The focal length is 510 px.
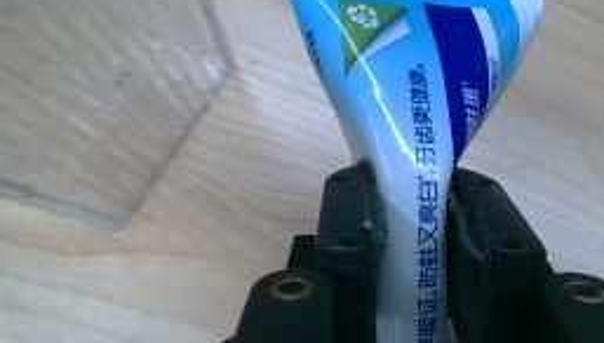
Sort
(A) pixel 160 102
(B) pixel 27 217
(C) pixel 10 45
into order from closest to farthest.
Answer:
1. (C) pixel 10 45
2. (A) pixel 160 102
3. (B) pixel 27 217

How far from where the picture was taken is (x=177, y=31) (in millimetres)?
156

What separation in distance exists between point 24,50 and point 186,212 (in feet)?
0.275

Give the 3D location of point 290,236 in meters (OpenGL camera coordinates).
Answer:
(-0.004, -0.022, -0.177)

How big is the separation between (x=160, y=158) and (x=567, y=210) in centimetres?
14.3

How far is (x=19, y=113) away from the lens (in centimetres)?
12.0

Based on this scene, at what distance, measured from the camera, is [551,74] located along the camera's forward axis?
183mm

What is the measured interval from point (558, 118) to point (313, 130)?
3.52 inches

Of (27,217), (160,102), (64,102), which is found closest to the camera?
(64,102)

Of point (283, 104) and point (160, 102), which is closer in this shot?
point (160, 102)

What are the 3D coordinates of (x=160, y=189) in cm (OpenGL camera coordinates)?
(-4.9, -0.6, -18.9)

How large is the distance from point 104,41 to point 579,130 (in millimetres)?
155

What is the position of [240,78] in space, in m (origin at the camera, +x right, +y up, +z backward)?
(-0.022, 0.035, -0.199)

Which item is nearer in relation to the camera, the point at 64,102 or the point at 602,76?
the point at 64,102

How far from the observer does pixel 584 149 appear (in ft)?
0.566

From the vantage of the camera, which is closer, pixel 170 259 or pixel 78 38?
pixel 78 38

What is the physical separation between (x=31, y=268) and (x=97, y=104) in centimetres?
7.8

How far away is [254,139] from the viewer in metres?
0.190

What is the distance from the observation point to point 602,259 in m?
0.160

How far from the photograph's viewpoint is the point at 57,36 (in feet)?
0.388

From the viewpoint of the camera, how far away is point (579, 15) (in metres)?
0.189

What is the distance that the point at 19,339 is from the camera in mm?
179

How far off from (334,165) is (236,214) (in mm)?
39
